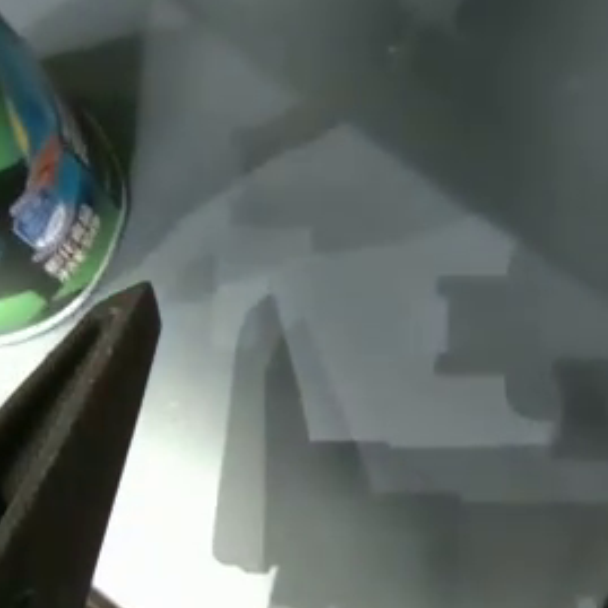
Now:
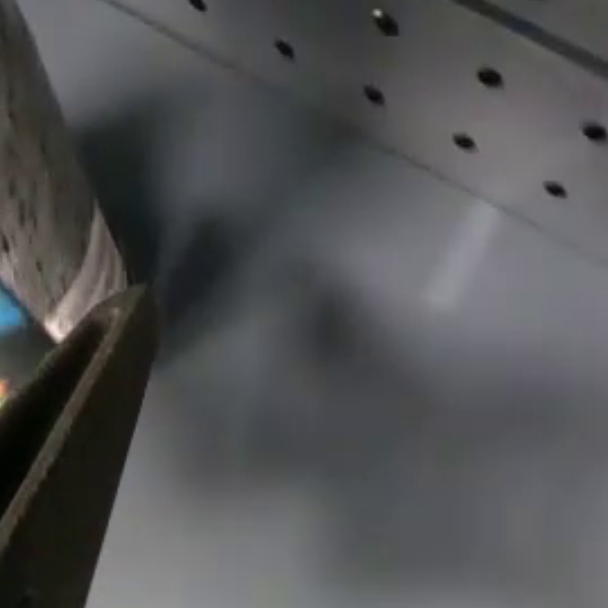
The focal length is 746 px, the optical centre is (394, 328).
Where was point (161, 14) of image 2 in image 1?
out of view
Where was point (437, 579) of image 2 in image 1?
[603, 18]
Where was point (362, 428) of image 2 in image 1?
out of view
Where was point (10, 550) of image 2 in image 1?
on the gripper
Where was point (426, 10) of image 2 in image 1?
out of view
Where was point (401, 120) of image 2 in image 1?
out of view
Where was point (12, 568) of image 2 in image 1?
on the gripper
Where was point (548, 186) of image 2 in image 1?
out of view
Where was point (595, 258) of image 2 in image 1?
out of view
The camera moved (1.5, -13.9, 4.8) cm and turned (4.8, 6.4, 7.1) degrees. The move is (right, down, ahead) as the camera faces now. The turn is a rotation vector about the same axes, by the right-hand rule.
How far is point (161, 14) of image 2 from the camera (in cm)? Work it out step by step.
Same point in image 1: out of view, so can't triangulate
Estimated depth ~ 19.2 cm
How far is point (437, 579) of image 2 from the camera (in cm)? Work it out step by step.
Same point in image 1: (603, 18)
Lens distortion: small
With the camera's turn undone = (603, 18) rotated by (-4.8, -6.4, -7.1) degrees = (477, 78)
Disparity in y = 78 - 579 = -501 px
Pixels from centre = 78 - 328 = -250 px
Depth = (focal length * move down - pixels from centre * move ahead) / disparity = (746 * (-13.9) - (-250) * 4.8) / (-501) = (-10369.4 - (-1200)) / (-501) = -9169.4 / (-501) = 18.3 cm
